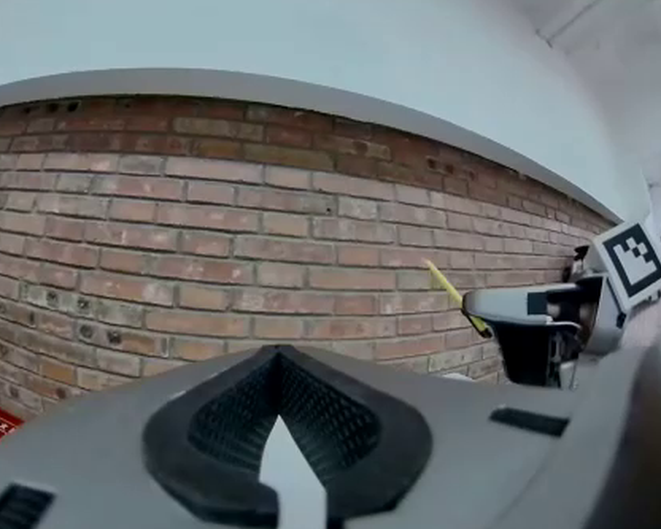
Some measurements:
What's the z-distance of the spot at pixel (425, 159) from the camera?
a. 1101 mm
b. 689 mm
b
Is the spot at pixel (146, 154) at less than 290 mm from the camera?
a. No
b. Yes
a
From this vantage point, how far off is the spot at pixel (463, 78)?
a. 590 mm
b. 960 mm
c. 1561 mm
a
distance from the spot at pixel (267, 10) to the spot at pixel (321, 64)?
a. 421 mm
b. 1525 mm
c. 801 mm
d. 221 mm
d
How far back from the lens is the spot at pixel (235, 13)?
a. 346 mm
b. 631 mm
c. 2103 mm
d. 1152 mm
a
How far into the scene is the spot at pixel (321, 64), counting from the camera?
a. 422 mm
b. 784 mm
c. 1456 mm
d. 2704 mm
a
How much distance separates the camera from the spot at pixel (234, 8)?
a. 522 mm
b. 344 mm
b
